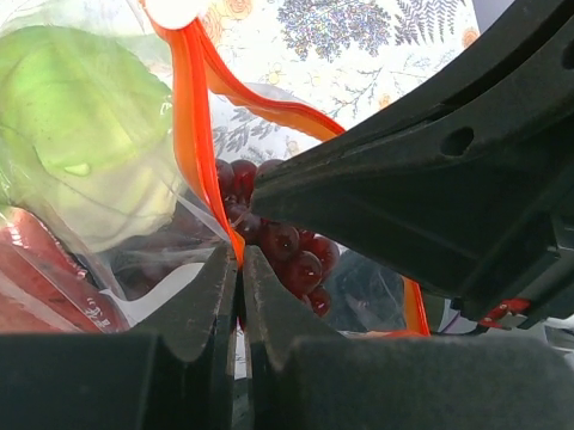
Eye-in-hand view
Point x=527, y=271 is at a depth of 14 cm.
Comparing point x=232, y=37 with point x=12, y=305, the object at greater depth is point x=232, y=37.
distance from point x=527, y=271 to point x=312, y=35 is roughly 34 cm
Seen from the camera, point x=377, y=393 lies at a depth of 3 cm.
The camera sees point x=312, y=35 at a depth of 42 cm.
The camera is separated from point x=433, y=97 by 14 cm.
